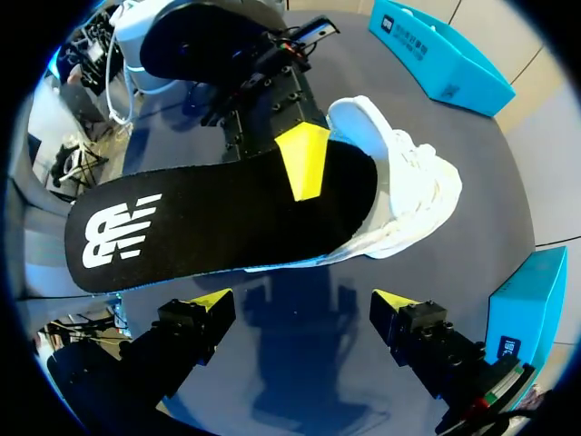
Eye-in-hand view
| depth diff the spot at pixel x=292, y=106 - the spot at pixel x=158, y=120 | -16.3 cm |
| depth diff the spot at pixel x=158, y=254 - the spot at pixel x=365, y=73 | -21.6 cm |
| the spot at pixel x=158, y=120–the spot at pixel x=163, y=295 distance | 32.4 cm |
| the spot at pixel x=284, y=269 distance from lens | 21.4 cm |
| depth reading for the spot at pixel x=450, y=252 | 21.8 cm |
